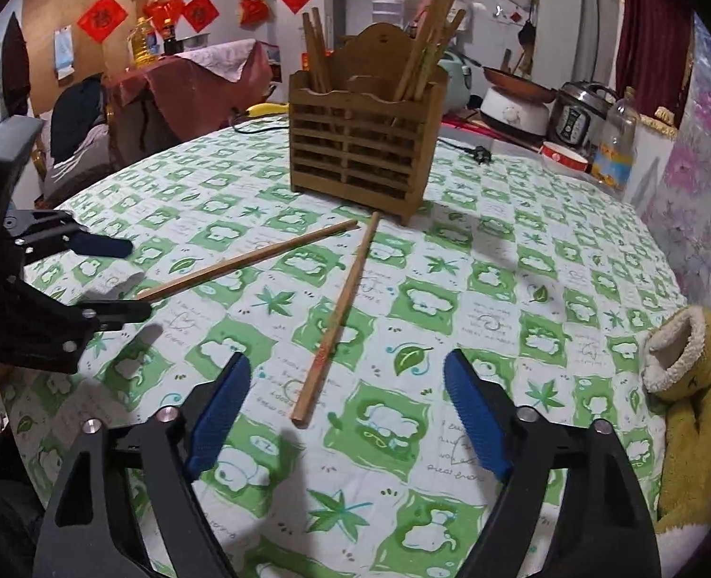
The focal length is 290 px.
Determine the distance from the point at (518, 163) to the point at (468, 43).
a: 2047 mm
b: 4084 mm
c: 514 mm
d: 1026 mm
a

Say the depth of the point at (220, 45).
a: 2316 mm
b: 1160 mm
c: 4623 mm
b

How far does the camera sit from the point at (468, 43)?
a: 884 mm
b: 1539 mm
b

Camera-wise, the point at (306, 128) or the point at (518, 163), which is closer?
a: the point at (306, 128)
b: the point at (518, 163)
a

Check whether the point at (488, 435) lies at a greater depth than the point at (347, 123).
a: No
b: Yes
a

Is it more than 3000 mm from the camera to the point at (205, 78)?
a: No
b: Yes
a

